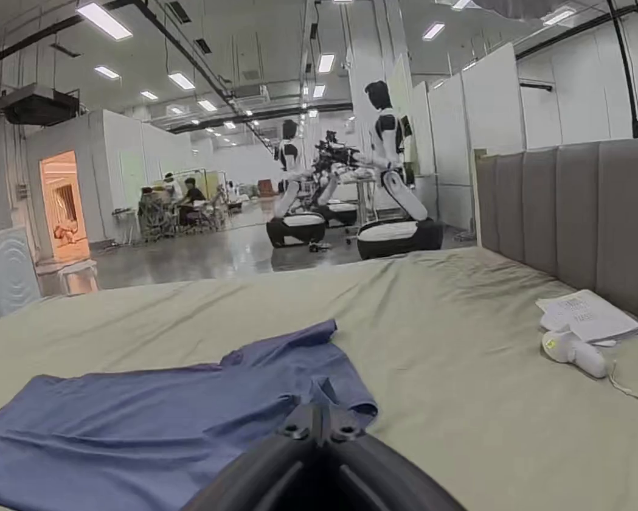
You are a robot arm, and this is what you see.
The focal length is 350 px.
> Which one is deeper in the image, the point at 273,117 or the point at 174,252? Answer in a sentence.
The point at 273,117, it's more distant.
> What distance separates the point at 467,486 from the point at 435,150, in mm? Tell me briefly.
roughly 4534 millimetres
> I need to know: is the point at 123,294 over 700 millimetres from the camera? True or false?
true
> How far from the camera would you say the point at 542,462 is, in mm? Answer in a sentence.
It's about 275 millimetres away.
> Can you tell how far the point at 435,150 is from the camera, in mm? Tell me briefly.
Maybe 4275 millimetres.
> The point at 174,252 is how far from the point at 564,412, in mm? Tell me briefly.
approx 5650 millimetres
